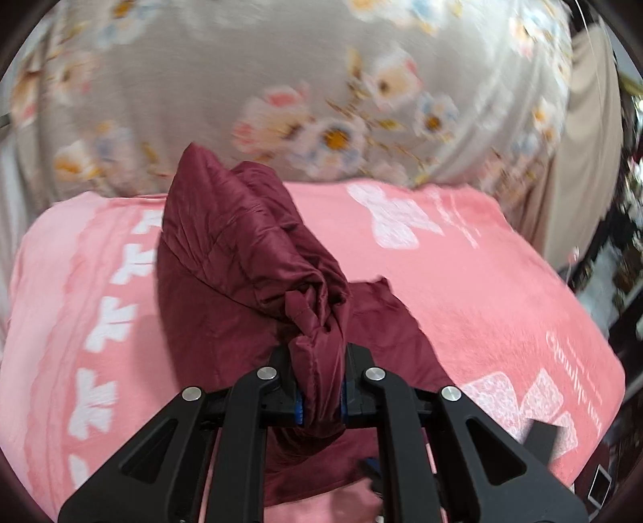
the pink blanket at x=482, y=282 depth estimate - 48 centimetres
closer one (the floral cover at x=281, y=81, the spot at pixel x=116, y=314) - The spot at pixel x=116, y=314
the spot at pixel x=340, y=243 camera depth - 52 centimetres
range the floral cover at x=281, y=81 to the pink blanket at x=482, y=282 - 64 centimetres
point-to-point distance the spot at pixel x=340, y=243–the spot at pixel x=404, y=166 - 40 centimetres
